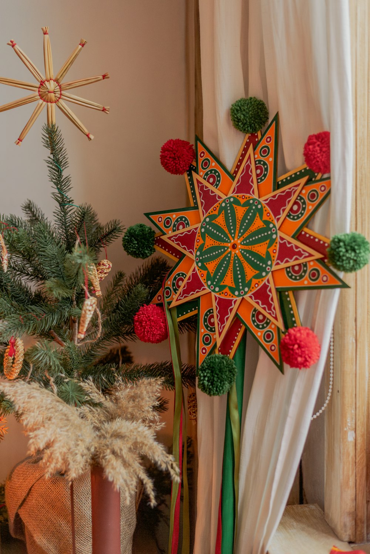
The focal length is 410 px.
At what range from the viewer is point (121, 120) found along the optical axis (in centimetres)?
125

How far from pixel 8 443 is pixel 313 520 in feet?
2.86

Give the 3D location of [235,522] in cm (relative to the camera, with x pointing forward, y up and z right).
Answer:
(86, -51, 11)

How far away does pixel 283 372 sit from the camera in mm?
774

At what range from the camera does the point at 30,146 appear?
1.22m

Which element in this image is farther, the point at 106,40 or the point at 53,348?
the point at 106,40

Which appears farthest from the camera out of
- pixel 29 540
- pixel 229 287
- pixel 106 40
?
pixel 106 40

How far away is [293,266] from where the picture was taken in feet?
2.53

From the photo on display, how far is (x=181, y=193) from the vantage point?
4.18 ft

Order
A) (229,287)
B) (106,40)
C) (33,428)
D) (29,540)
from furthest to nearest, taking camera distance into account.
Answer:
(106,40) → (29,540) → (229,287) → (33,428)

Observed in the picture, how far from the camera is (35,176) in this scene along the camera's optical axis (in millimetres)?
1225

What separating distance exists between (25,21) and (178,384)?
3.63 ft

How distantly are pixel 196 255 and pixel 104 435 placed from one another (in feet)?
1.36

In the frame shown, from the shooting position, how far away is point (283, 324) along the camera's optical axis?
2.59 ft

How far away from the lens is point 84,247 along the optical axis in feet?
2.76

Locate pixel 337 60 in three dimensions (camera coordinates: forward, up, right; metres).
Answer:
(0.69, 0.36, 0.25)

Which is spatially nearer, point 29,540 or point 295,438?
point 295,438

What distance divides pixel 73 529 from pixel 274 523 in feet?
1.39

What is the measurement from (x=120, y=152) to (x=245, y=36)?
0.49 m

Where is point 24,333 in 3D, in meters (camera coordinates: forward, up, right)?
(0.88, -0.12, -0.34)

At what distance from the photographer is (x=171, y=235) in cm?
98

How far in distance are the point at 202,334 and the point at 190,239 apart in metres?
0.22
